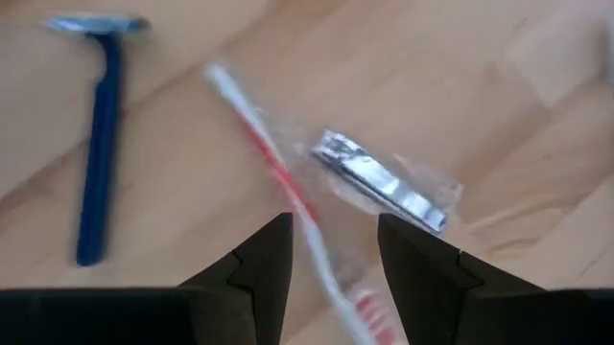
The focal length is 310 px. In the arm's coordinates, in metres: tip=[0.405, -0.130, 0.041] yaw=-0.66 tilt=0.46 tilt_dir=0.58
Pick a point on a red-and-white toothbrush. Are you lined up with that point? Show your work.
Red-and-white toothbrush: at (289, 181)
Going straight down, the gripper lands at: (316, 222)
Offset right in the picture ≈ -0.014 m
Offset up in the picture ≈ 0.020 m
Picture right, in the arm's axes = (cos(yaw), sin(yaw)) = (cos(-0.66), sin(-0.66)) = (0.790, -0.613)
Picture up, in the arm's axes = (-sin(yaw), cos(yaw)) = (0.613, 0.790)
Move = offset right · picture right + offset up · picture up = -0.014 · (0.790, -0.613) + 0.020 · (0.613, 0.790) = (0.001, 0.024) m
Target = tip + move = (0.405, -0.130) + (0.001, 0.024) = (0.406, -0.106) m
Length of the move = √(0.001² + 0.024²) = 0.024 m
Lined up (within 0.02 m)? 0.024 ≥ 0.02, so no
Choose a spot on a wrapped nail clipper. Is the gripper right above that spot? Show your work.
Wrapped nail clipper: at (378, 182)
Going straight down, the gripper lands at: (316, 222)
Offset right in the picture ≈ 0.027 m
Offset up in the picture ≈ 0.019 m
Picture right, in the arm's axes = (cos(yaw), sin(yaw)) = (cos(-0.66), sin(-0.66)) = (0.790, -0.613)
Picture up, in the arm's axes = (-sin(yaw), cos(yaw)) = (0.613, 0.790)
Move = offset right · picture right + offset up · picture up = 0.027 · (0.790, -0.613) + 0.019 · (0.613, 0.790) = (0.033, -0.002) m
Target = tip + move = (0.405, -0.130) + (0.033, -0.002) = (0.438, -0.132) m
Length of the move = √(0.033² + (-0.002)²) = 0.033 m
Lined up (within 0.02 m)? 0.033 ≥ 0.02, so no
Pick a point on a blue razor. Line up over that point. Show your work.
Blue razor: at (96, 144)
Going straight down, the gripper lands at: (316, 222)
Offset right in the picture ≈ -0.102 m
Offset up in the picture ≈ 0.036 m
Picture right, in the arm's axes = (cos(yaw), sin(yaw)) = (cos(-0.66), sin(-0.66)) = (0.790, -0.613)
Picture up, in the arm's axes = (-sin(yaw), cos(yaw)) = (0.613, 0.790)
Move = offset right · picture right + offset up · picture up = -0.102 · (0.790, -0.613) + 0.036 · (0.613, 0.790) = (-0.059, 0.091) m
Target = tip + move = (0.405, -0.130) + (-0.059, 0.091) = (0.346, -0.039) m
Length of the move = √((-0.059)² + 0.091²) = 0.108 m
Lined up to begin with (within 0.02 m)? 0.108 ≥ 0.02, so no
